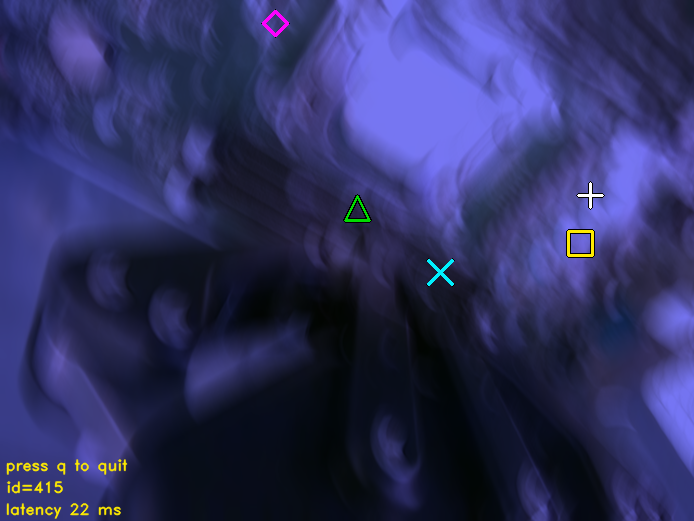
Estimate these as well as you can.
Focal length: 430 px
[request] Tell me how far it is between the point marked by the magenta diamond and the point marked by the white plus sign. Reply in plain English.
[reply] distance from the point marked by the magenta diamond to the point marked by the white plus sign is roughly 14.7 centimeters
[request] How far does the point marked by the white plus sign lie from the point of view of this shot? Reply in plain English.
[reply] Along the camera's viewing axis, the point marked by the white plus sign is 18.6 centimeters out.
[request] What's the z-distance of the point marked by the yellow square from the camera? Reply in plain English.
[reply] Measured from the camera, the point marked by the yellow square is 19.9 centimeters away.
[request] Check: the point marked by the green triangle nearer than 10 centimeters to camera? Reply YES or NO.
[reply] NO.
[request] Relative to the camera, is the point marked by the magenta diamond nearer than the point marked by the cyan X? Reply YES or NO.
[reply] YES.
